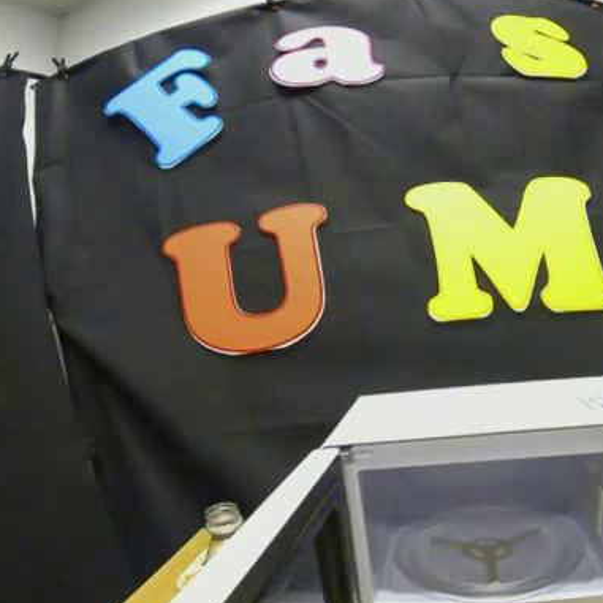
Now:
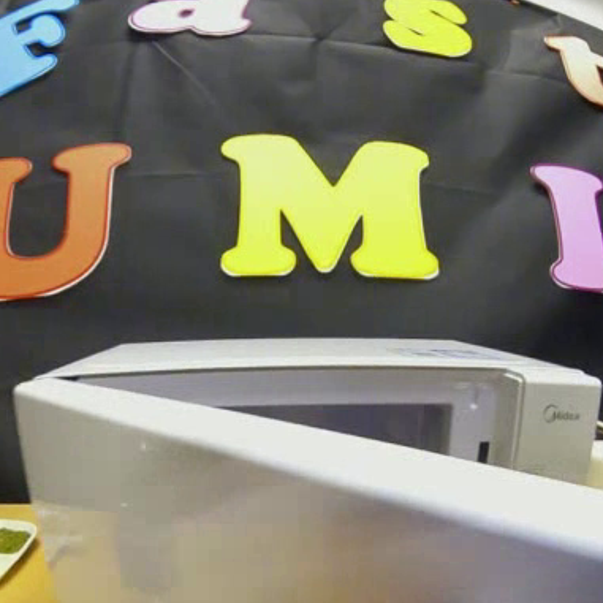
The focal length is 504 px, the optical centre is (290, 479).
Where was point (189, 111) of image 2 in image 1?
[364, 164]
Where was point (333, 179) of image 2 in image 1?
[510, 220]
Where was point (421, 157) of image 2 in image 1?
[583, 188]
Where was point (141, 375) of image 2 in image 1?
[392, 444]
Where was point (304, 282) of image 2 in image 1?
[503, 321]
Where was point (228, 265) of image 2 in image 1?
[435, 311]
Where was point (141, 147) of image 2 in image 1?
[333, 205]
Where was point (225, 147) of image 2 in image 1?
[408, 199]
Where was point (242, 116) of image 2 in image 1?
[415, 165]
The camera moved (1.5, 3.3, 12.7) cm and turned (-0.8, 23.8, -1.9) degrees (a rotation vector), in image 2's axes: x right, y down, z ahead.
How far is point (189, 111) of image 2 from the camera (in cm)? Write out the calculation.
In image 1: (364, 164)
Lens distortion: too large to triangulate
Estimated depth ≈ 59.5 cm
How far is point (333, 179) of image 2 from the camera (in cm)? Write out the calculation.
In image 1: (510, 220)
Lens distortion: too large to triangulate
Estimated depth ≈ 68.0 cm
